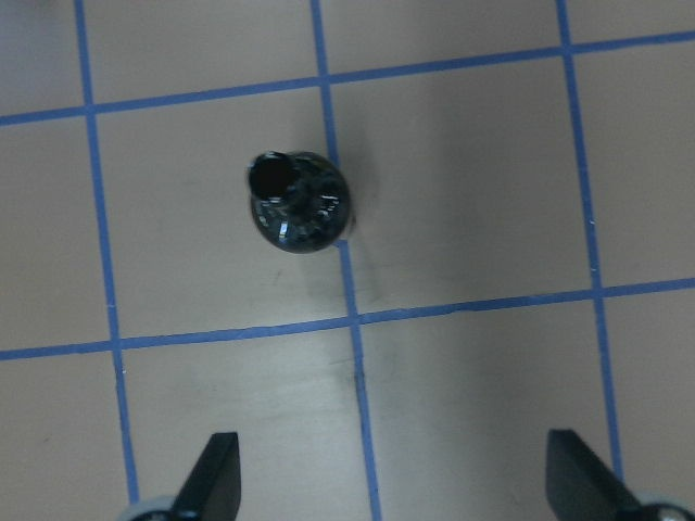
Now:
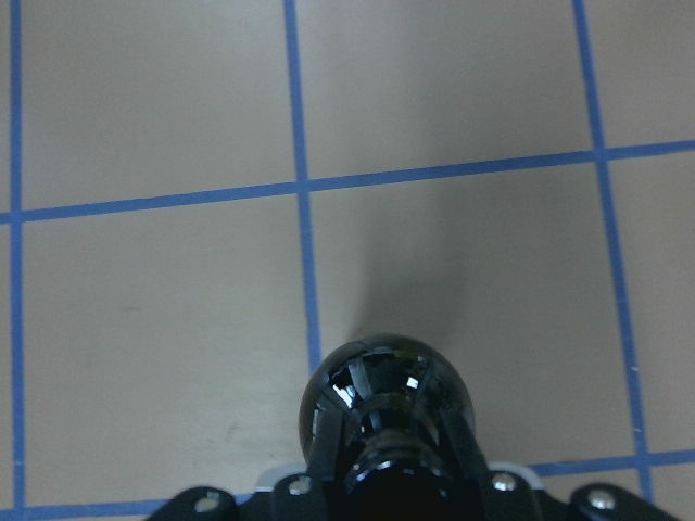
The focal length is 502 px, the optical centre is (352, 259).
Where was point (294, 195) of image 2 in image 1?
[317, 87]
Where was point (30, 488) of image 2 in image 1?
[123, 324]
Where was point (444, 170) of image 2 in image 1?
[440, 64]
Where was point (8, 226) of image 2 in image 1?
[83, 117]
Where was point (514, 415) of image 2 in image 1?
[493, 257]
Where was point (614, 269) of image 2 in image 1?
[573, 142]
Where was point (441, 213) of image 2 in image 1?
[437, 100]
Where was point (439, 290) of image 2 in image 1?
[435, 162]
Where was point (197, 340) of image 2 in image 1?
[245, 207]
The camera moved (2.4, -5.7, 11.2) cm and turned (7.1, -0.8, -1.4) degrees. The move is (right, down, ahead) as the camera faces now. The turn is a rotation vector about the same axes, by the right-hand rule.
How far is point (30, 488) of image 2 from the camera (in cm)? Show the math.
In image 1: (123, 324)
Lens distortion: small
Corrected for the turn = (123, 324) rotated by (-7.1, 0.8, 1.4) degrees = (124, 382)
Parallax in y = 382 - 488 = -106 px
Pixels from centre = 382 - 259 = 123 px
Depth = (focal length * move down - pixels from centre * move ahead) / parallax = (502 * (-5.7) - 123 * 11.2) / (-106) = (-2861.4 - 1377.6) / (-106) = -4239 / (-106) = 40.0 cm
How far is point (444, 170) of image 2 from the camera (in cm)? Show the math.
In image 1: (440, 64)
Lens distortion: small
Corrected for the turn = (440, 64) rotated by (-7.1, 0.8, 1.4) degrees = (448, 134)
Parallax in y = 134 - 170 = -36 px
Pixels from centre = 134 - 259 = -125 px
Depth = (focal length * move down - pixels from centre * move ahead) / parallax = (502 * (-5.7) - (-125) * 11.2) / (-36) = (-2861.4 - (-1400)) / (-36) = -1461.4 / (-36) = 40.6 cm
